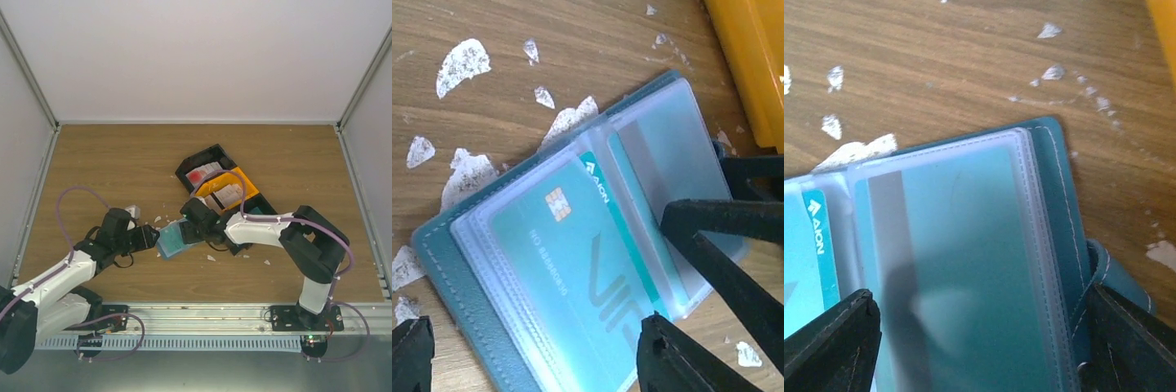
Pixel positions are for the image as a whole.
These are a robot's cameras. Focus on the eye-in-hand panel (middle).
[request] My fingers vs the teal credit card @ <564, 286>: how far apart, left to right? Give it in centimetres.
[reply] 1.1 cm to the right
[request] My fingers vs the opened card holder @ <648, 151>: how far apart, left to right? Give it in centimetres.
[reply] 5.0 cm to the right
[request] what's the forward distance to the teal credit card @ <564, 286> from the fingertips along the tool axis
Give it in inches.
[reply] ~1.9 in
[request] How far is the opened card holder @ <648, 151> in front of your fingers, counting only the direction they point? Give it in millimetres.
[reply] ~98 mm
